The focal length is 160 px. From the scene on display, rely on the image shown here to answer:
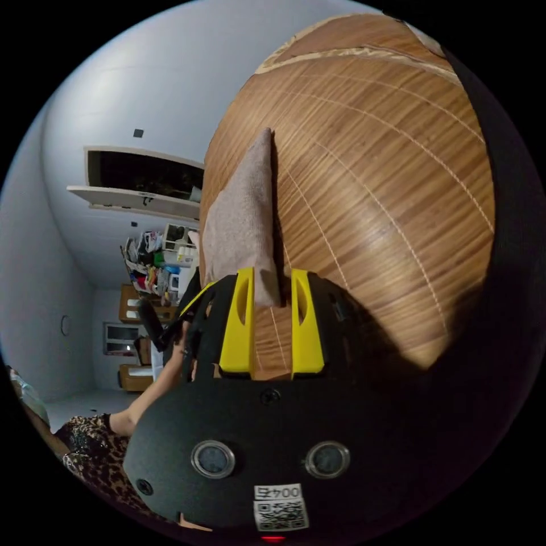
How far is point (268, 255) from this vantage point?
0.270 metres

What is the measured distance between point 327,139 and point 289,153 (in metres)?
0.103

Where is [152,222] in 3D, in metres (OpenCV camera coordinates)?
(-2.822, -1.263, 2.927)

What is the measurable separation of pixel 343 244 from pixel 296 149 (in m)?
0.232

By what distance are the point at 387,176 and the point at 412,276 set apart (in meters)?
0.114

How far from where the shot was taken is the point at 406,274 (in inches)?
4.73

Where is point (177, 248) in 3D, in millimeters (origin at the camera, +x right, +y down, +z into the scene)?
(-2249, -660, 3274)

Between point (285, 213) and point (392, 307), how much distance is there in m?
0.226

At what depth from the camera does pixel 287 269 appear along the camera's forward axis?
0.849 feet

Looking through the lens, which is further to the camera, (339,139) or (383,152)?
(339,139)

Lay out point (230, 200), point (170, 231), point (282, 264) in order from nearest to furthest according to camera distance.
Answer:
point (282, 264) → point (230, 200) → point (170, 231)

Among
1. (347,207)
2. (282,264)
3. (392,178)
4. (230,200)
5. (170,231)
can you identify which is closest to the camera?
(392,178)

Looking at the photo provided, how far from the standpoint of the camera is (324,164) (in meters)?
0.202

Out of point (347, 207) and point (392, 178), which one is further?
point (347, 207)

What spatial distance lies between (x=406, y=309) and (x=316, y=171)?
0.748 feet

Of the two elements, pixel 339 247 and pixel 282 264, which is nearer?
pixel 339 247

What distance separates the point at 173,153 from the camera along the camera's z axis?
1.763 meters

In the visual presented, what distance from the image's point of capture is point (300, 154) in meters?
0.246

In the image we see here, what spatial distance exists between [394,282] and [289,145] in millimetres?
337

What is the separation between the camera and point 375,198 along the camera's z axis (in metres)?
0.144

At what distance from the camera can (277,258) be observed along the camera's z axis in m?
0.284

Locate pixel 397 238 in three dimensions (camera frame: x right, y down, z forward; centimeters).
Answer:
(12.3, -3.9, 12.7)

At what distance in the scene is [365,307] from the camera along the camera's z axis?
0.152m
